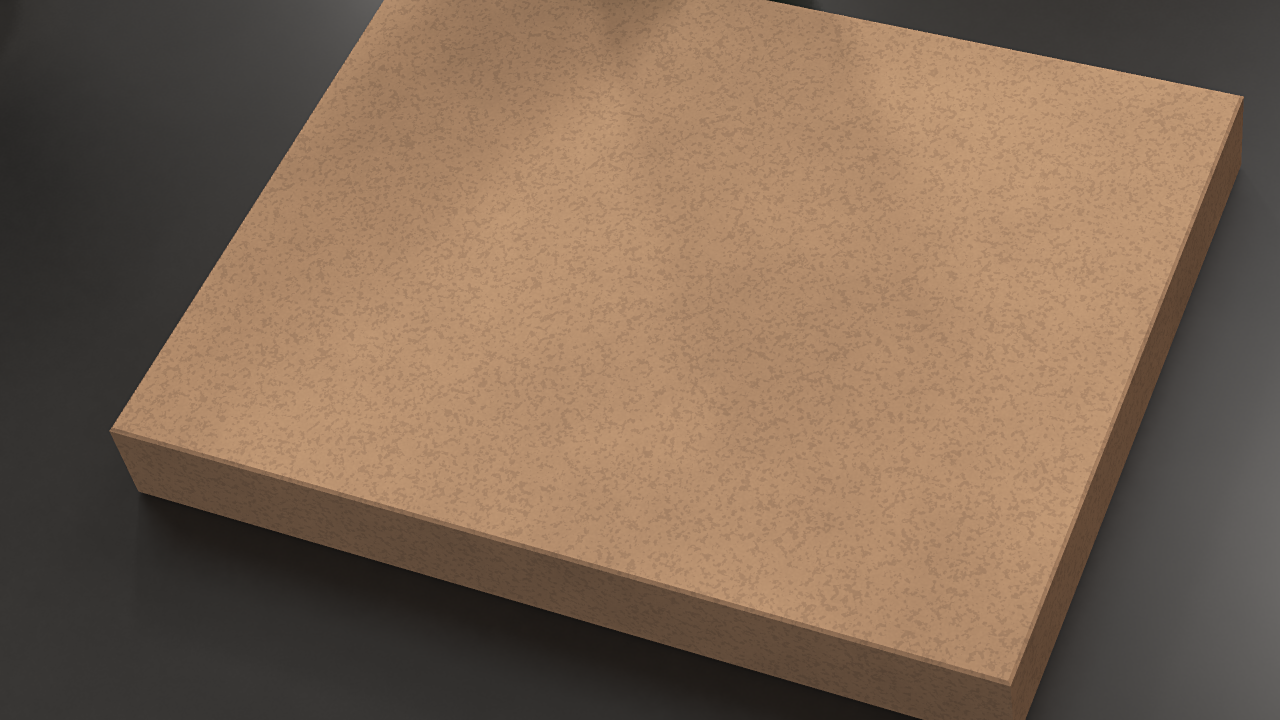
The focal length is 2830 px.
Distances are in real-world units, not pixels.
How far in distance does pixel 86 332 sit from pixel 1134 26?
30.1cm

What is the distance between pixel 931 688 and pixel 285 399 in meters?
0.18

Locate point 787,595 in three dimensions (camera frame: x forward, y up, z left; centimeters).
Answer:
(65.5, -5.4, -3.4)

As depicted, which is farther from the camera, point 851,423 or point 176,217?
point 176,217

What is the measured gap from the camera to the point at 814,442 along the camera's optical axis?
680 millimetres

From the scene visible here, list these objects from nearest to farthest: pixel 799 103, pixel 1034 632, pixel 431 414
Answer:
1. pixel 1034 632
2. pixel 431 414
3. pixel 799 103

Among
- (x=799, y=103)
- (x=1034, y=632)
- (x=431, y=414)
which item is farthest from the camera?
(x=799, y=103)

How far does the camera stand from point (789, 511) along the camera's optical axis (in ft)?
2.19

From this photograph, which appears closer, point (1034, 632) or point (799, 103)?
point (1034, 632)

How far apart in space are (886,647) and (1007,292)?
0.11 m

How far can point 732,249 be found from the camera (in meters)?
0.72

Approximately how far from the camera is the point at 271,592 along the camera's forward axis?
2.330ft

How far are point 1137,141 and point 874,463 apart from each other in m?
0.12

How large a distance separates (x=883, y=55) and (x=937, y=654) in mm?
188

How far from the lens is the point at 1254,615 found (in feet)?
2.19

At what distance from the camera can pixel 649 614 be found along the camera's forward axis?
67.4 cm

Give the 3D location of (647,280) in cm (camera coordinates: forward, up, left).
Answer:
(71.9, 2.0, -0.2)

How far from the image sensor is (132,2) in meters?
0.85

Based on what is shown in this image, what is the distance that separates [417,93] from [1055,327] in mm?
192

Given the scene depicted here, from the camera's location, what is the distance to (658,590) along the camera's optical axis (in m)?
0.66

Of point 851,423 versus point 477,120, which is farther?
point 477,120

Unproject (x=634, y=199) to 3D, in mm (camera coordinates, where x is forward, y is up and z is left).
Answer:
(737, 42, 1)

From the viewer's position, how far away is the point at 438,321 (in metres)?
0.72
